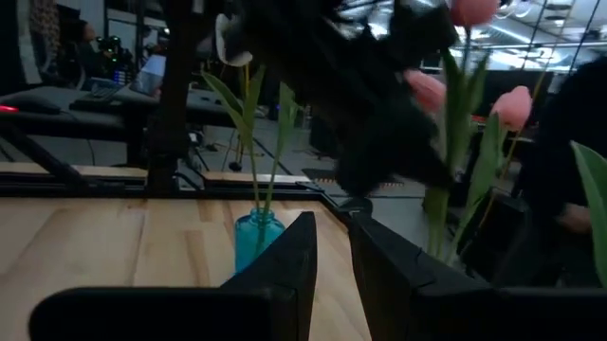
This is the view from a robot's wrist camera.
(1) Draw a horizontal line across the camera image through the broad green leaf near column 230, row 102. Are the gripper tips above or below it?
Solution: below
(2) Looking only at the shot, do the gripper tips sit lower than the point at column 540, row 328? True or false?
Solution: false
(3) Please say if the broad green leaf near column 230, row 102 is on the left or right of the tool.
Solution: left
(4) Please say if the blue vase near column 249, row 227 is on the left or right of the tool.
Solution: left
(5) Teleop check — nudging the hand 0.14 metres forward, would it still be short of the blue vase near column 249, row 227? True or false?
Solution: true
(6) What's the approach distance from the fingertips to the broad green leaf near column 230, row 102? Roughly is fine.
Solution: 0.24 metres
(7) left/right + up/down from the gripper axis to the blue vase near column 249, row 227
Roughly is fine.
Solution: 0.09 metres left, 0.17 metres down
